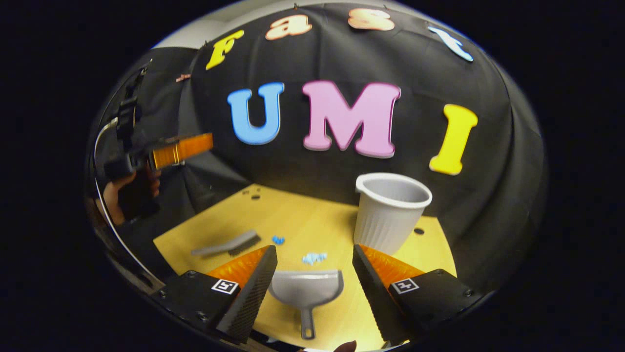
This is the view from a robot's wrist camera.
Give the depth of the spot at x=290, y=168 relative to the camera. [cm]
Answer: 76.9
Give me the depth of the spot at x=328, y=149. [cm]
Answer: 63.0
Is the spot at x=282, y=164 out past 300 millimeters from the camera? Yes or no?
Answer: Yes.
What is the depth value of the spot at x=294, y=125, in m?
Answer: 0.628
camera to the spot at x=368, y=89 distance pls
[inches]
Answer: 17.0
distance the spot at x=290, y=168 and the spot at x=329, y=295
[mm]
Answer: 640
